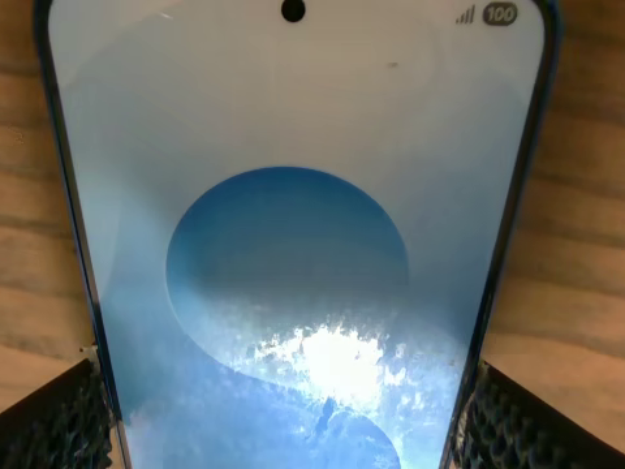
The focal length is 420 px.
Which is closer to where the photo was taken from, the spot at pixel 482,112 or the spot at pixel 554,262? The spot at pixel 482,112
Depth to the spot at pixel 453,288, please. I need it in metres. 0.077 metres
Depth reading at the spot at pixel 305,304? I need it in metres. 0.076 metres
Is the spot at pixel 556,241 or is the spot at pixel 192,119 the farther one from the camera? The spot at pixel 556,241
Checking: how far is the spot at pixel 345,231 from my camera right now? I need it in metres. 0.071 metres
